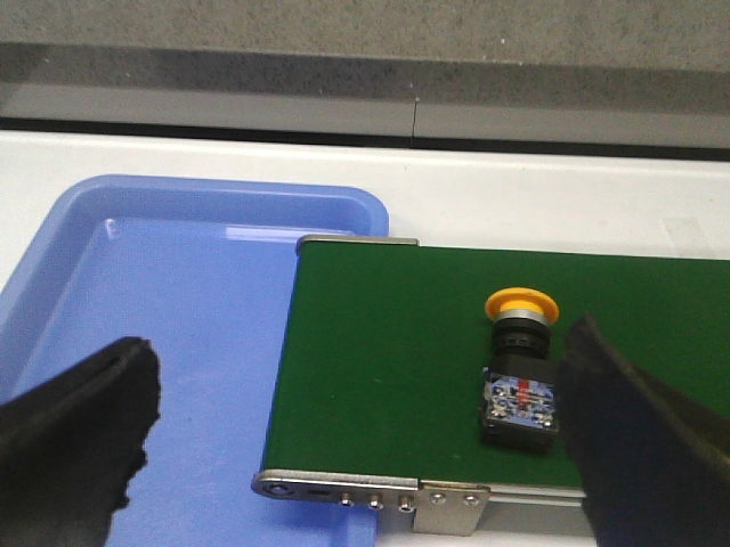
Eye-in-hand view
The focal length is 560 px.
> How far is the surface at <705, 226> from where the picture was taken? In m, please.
0.472 meters
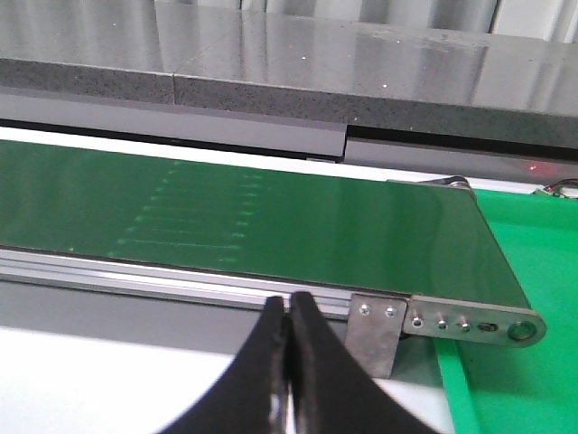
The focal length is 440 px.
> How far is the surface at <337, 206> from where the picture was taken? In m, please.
0.354 meters
